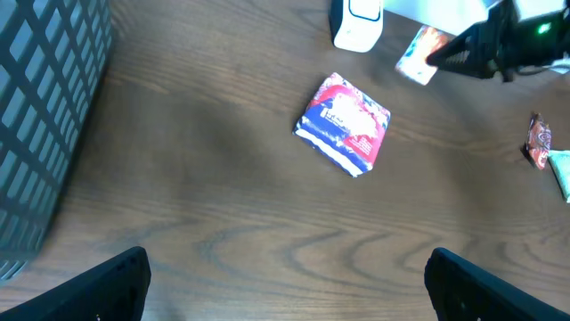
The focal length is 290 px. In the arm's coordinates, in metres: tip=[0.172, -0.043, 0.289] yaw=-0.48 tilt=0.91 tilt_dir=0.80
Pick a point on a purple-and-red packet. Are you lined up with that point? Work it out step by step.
Purple-and-red packet: at (343, 123)
Spot straight below the gripper: (200, 277)
Gap right in the image ≈ 0.189 m
Gap up in the image ≈ 0.233 m
Image right, in the arm's axes = (cos(yaw), sin(yaw)) = (cos(-0.48), sin(-0.48)) = (0.887, -0.462)
Image up, in the arm's axes = (-sin(yaw), cos(yaw)) = (0.462, 0.887)
Move = gap right × image right + gap up × image up = 0.189 × (0.887, -0.462) + 0.233 × (0.462, 0.887) = (0.275, 0.119) m
Goal = tip + move = (0.172, -0.043) + (0.275, 0.119) = (0.447, 0.076) m
Length of the move = √(0.275² + 0.119²) = 0.300 m
Lined up (within 0.02 m)? 0.300 ≥ 0.02, so no
